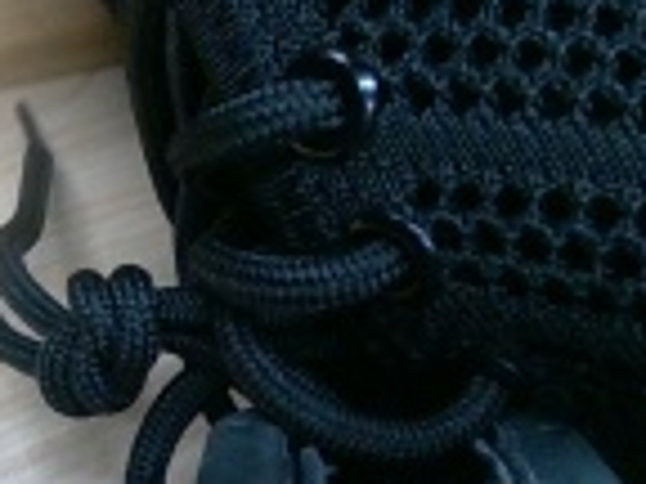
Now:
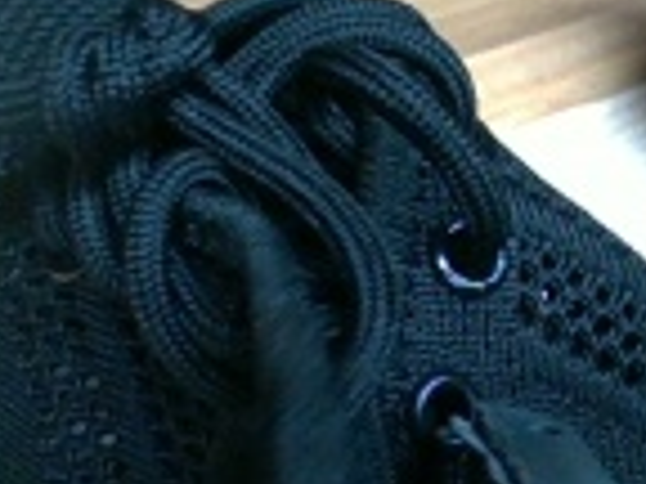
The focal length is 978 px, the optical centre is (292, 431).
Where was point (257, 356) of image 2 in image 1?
moved
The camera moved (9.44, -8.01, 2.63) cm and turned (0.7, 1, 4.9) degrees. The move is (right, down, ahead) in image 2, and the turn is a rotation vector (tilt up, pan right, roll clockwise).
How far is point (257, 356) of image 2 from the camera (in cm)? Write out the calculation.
Match in image 1: it moved, so can't triangulate
Depth by eye ≈ 9.9 cm
